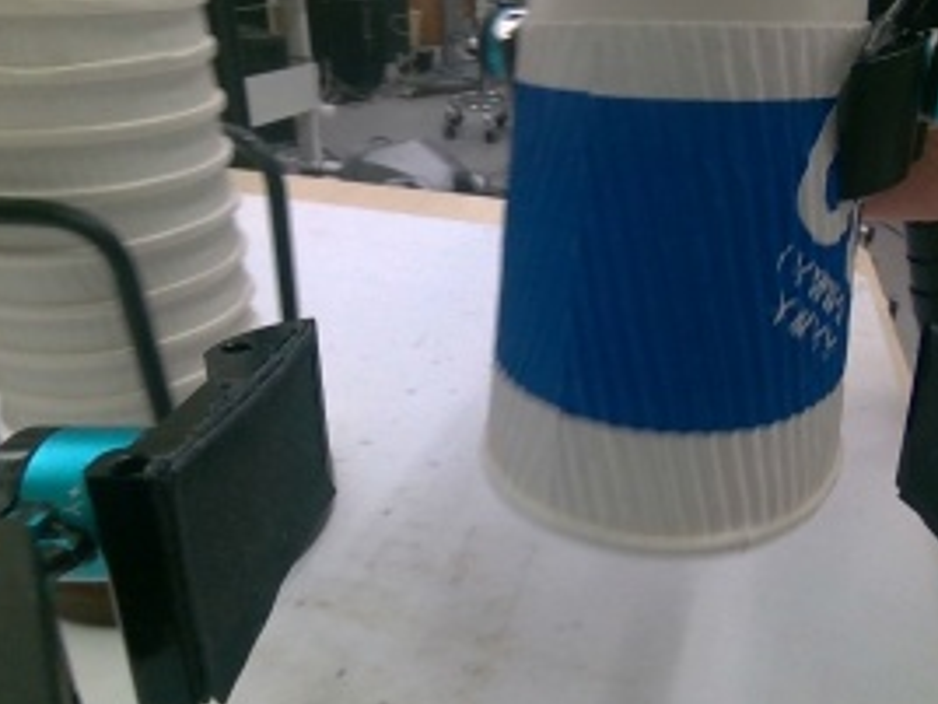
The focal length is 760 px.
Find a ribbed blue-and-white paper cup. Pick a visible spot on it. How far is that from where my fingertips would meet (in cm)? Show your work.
Where the fingertips would meet: at (611, 407), depth ≈ 11.4 cm
Ribbed blue-and-white paper cup: at (663, 443), depth ≈ 12.6 cm
Forward = object depth - fingertip depth = 12.6 - 11.4 = 1.2 cm
Right of the fingertips ≈ 1.0 cm
Down from the fingertips ≈ 0.7 cm
Total distance = sqrt(forward^2 + right^2 + down^2) = sqrt(1.2^2 + 1.0^2 + 0.7^2) = 1.7 cm
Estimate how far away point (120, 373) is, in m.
0.206
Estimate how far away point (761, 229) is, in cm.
11.4
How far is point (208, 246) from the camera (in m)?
0.214
